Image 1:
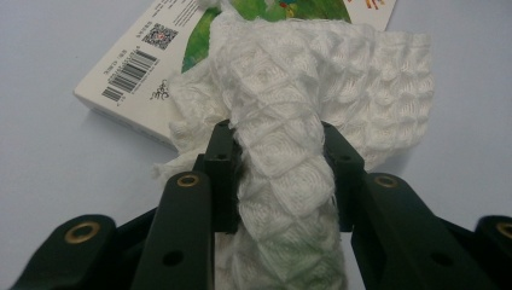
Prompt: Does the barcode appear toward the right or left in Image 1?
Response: Left.

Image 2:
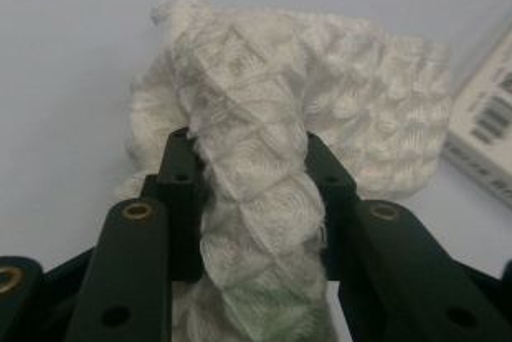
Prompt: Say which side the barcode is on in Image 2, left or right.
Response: Right.

